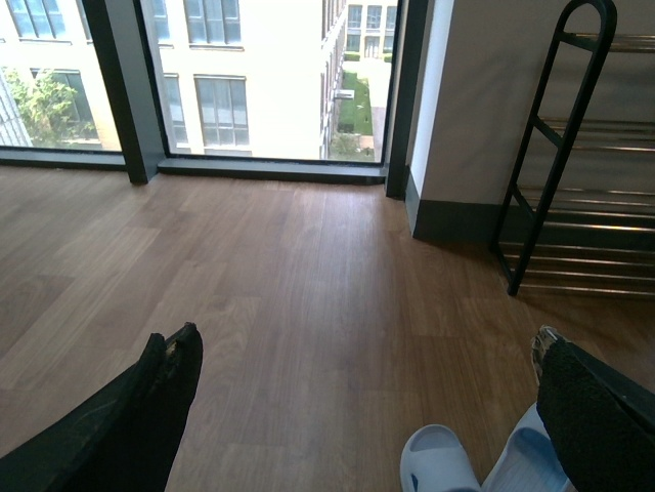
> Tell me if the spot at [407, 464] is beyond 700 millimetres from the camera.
No
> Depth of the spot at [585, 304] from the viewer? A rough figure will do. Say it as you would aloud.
Eight hundred forty-four millimetres
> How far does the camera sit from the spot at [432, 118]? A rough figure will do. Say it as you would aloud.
Nine hundred eighteen millimetres
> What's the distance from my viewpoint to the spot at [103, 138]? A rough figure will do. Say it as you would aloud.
One thousand five hundred fifty-six millimetres
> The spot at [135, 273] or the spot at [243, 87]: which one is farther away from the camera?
The spot at [243, 87]
